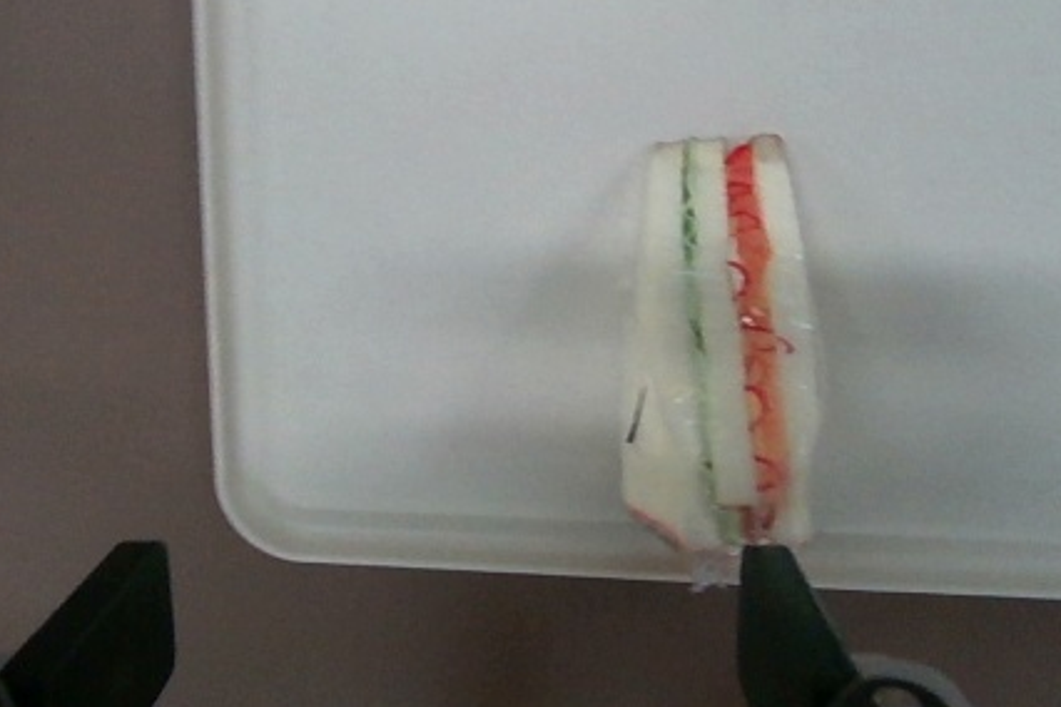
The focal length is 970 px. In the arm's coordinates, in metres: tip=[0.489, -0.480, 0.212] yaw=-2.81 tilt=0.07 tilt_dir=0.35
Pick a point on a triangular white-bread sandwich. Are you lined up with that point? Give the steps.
Triangular white-bread sandwich: at (723, 409)
Where the gripper would land: (536, 293)
Error right in the picture ≈ 0.061 m
Error up in the picture ≈ -0.021 m
Picture right, in the arm's axes = (cos(yaw), sin(yaw)) = (cos(-2.81), sin(-2.81)) = (-0.946, -0.326)
Picture up, in the arm's axes = (-sin(yaw), cos(yaw)) = (0.326, -0.946)
Move = error right × picture right + error up × picture up = 0.061 × (-0.946, -0.326) + (-0.021) × (0.326, -0.946) = (-0.065, 0.000) m
New position = tip + move = (0.489, -0.480) + (-0.065, 0.000) = (0.424, -0.480) m
Length of the move = √((-0.065)² + 0.000²) = 0.065 m
Lined up (within 0.02 m)? 0.065 ≥ 0.02, so no
